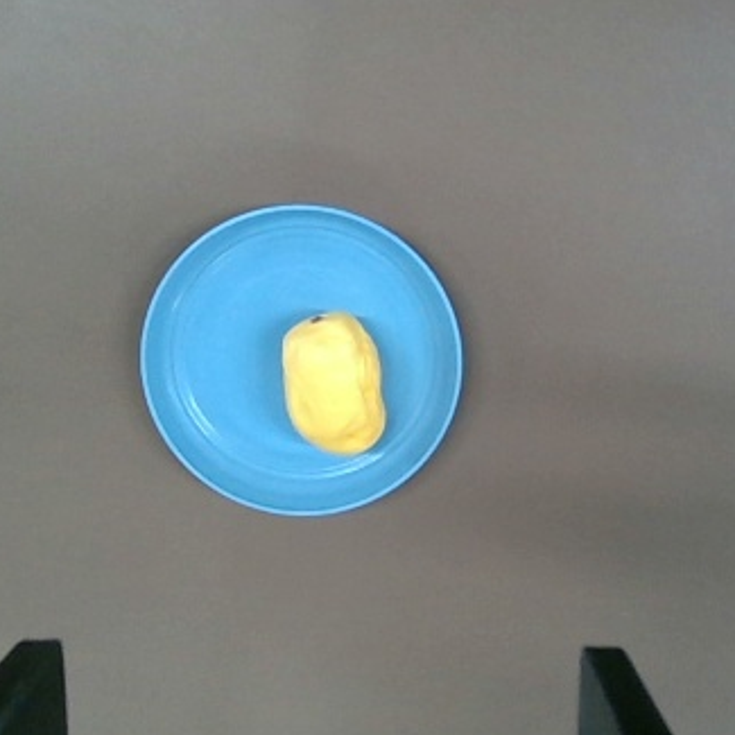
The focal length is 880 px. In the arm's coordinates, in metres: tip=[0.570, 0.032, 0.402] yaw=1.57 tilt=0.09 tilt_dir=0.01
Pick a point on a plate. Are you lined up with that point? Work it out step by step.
Plate: at (204, 390)
Spot straight below the gripper: (363, 314)
Error right in the image ≈ -0.103 m
Error up in the image ≈ -0.047 m
Image right, in the arm's axes = (cos(yaw), sin(yaw)) = (cos(1.57), sin(1.57)) = (0.001, 1.000)
Image up, in the arm's axes = (-sin(yaw), cos(yaw)) = (-1.000, 0.001)
Move = error right × image right + error up × image up = -0.103 × (0.001, 1.000) + (-0.047) × (-1.000, 0.001) = (0.047, -0.103) m
Target = tip + move = (0.570, 0.032) + (0.047, -0.103) = (0.617, -0.071) m
Distance to move = √(0.047² + (-0.103)²) = 0.113 m
Lined up (within 0.02 m)? 0.113 ≥ 0.02, so no
